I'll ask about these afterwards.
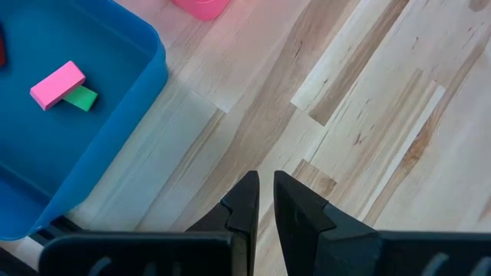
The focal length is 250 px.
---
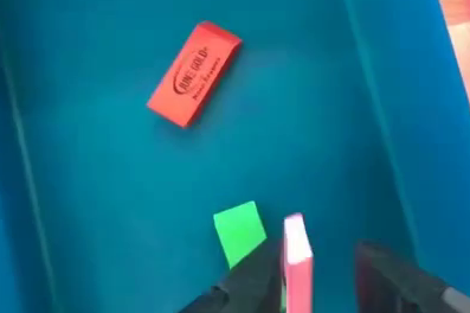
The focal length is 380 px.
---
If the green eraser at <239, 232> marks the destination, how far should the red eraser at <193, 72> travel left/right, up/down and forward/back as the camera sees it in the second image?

right: 21 millimeters, down: 72 millimeters, back: 1 millimeter

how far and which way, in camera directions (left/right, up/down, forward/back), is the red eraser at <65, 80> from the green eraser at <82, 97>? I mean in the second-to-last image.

left: 11 millimeters, up: 14 millimeters, back: 8 millimeters

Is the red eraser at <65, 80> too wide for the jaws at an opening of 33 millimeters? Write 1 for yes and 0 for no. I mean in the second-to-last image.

0

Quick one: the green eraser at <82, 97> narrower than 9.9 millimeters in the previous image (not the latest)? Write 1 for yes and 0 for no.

0

